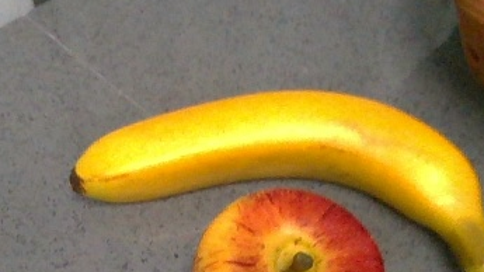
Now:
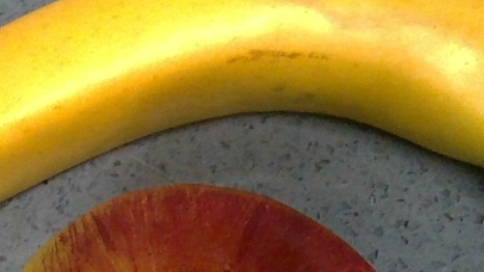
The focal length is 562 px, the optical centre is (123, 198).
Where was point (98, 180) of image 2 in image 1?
[221, 197]
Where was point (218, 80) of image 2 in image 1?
[300, 156]
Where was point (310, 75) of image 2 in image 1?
[348, 163]
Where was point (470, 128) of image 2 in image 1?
[424, 204]
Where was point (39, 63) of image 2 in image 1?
[211, 128]
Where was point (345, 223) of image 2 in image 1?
hidden
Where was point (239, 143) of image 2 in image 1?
hidden
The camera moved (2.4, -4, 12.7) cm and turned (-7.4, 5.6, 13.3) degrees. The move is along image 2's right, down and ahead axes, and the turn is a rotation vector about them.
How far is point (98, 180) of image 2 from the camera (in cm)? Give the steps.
Match in image 1: (221, 197)
Lens distortion: small
Corrected for the turn = (221, 197) rotated by (7.4, -5.6, -13.3) degrees = (155, 109)
Parallax in y = 109 - 180 = -71 px
Pixels from centre = 109 - 198 = -89 px
Depth = (focal length · move down - pixels from centre · move ahead) / parallax = (562 · (-4) - (-89) · 12.7) / (-71) = (-2248 - (-1130.3)) / (-71) = -1117.7 / (-71) = 15.7 cm
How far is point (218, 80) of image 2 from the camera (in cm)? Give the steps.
Match in image 1: (300, 156)
Lens distortion: small
Corrected for the turn = (300, 156) rotated by (7.4, -5.6, -13.3) degrees = (222, 51)
Parallax in y = 51 - 80 = -29 px
Pixels from centre = 51 - 198 = -147 px
Depth = (focal length · move down - pixels from centre · move ahead) / parallax = (562 · (-4) - (-147) · 12.7) / (-29) = (-2248 - (-1866.9)) / (-29) = -381.1 / (-29) = 13.1 cm
